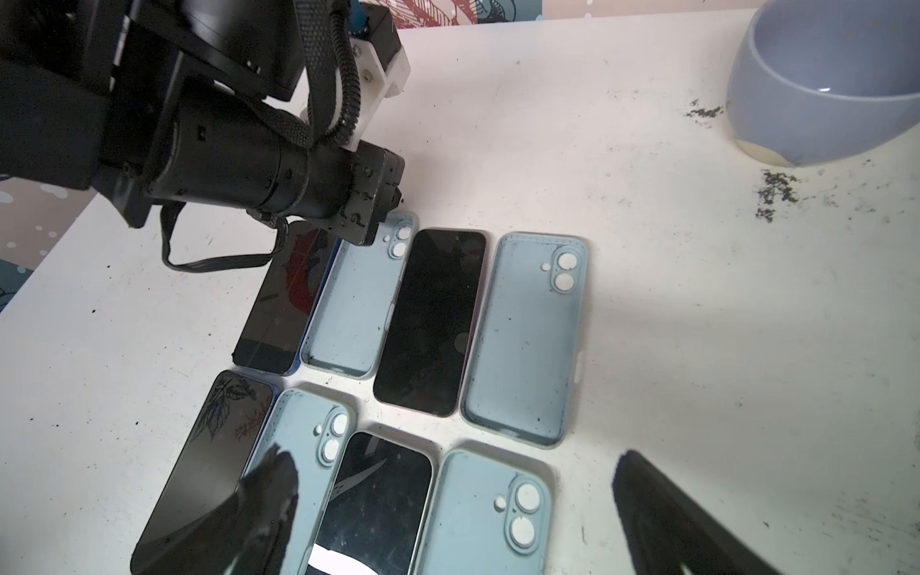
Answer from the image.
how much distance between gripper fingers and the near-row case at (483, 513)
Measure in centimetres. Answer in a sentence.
That's about 14.9cm.
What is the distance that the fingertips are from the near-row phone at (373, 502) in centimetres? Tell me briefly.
Close to 16.8cm.
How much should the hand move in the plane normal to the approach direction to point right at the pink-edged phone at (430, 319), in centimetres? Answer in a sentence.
You'd move 2.1cm left and 6.0cm down.
